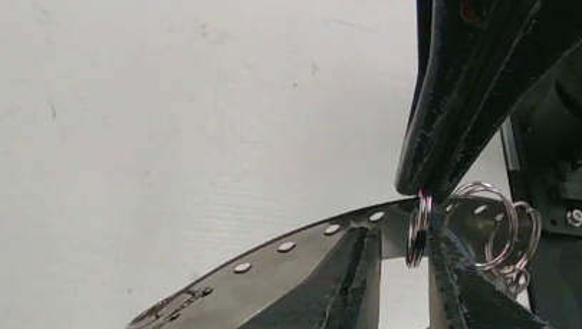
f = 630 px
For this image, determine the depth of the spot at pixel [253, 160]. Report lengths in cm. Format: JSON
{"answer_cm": 46.6}
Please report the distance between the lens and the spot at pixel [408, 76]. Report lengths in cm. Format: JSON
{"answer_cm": 54.2}
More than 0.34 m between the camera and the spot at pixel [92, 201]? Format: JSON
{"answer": true}
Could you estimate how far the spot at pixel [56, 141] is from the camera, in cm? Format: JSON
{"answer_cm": 44.9}
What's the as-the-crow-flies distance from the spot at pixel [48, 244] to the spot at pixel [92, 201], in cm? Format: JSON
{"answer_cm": 3.7}
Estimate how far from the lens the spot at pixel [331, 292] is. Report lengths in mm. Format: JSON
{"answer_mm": 101}
